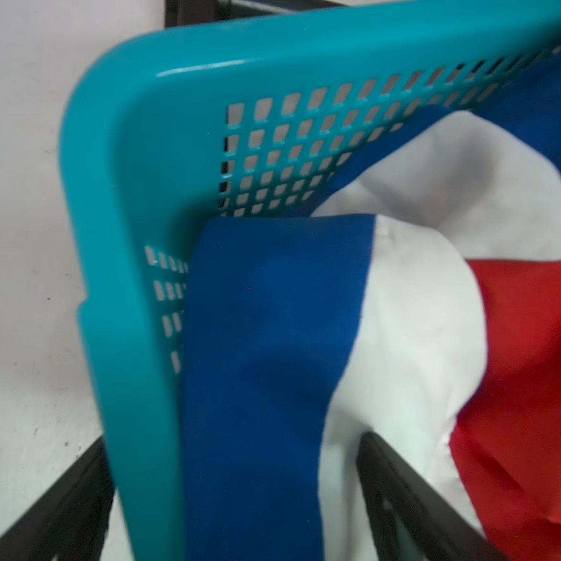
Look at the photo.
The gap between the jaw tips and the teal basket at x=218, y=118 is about 99 millimetres.
